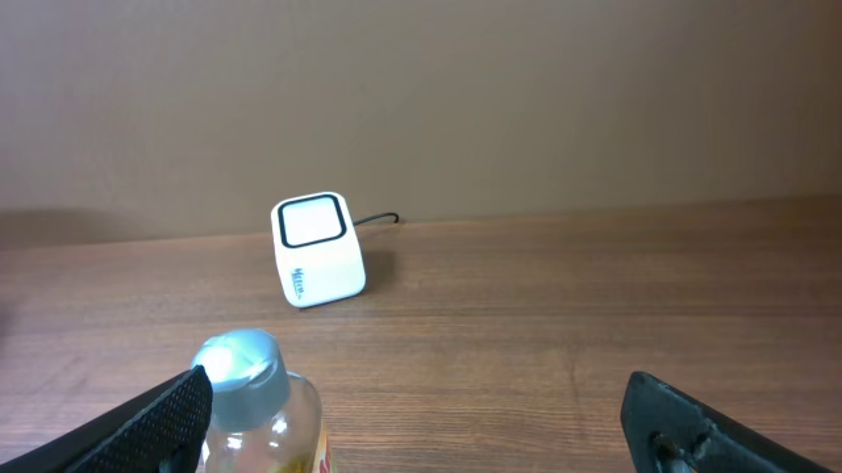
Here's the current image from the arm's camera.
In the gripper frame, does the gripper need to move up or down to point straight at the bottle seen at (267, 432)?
Down

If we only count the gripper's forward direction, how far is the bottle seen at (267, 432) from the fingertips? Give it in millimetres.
Approximately 39 millimetres

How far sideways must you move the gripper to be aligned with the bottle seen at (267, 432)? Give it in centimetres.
5.5 centimetres left

